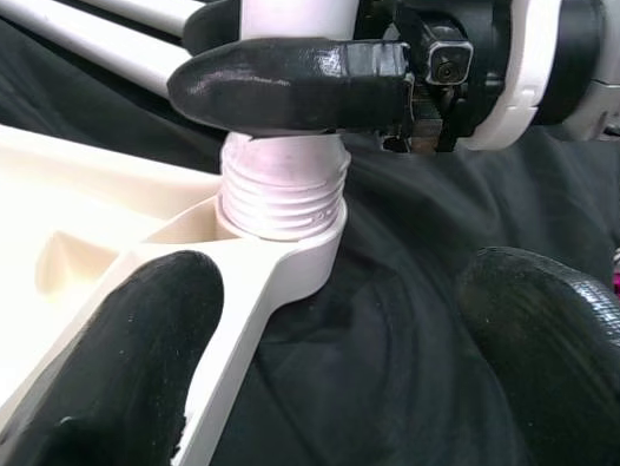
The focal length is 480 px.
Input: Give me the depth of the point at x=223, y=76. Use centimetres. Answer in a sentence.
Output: From the lens, the point at x=223, y=76 is about 13.3 centimeters away.
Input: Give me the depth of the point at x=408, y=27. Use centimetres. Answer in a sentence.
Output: From the lens, the point at x=408, y=27 is about 14.3 centimeters away.
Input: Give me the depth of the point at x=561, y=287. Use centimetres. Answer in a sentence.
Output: From the lens, the point at x=561, y=287 is about 7.3 centimeters away.
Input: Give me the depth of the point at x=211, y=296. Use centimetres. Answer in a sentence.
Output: From the lens, the point at x=211, y=296 is about 9.0 centimeters away.
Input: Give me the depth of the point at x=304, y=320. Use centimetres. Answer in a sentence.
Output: From the lens, the point at x=304, y=320 is about 22.8 centimeters away.
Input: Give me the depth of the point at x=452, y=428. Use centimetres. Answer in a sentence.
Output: From the lens, the point at x=452, y=428 is about 19.3 centimeters away.
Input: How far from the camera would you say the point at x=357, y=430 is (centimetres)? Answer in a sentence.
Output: Looking through the camera, the point at x=357, y=430 is about 18.7 centimeters away.
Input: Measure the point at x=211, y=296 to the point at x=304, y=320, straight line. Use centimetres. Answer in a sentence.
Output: The Euclidean distance from the point at x=211, y=296 to the point at x=304, y=320 measures 14.2 centimeters.
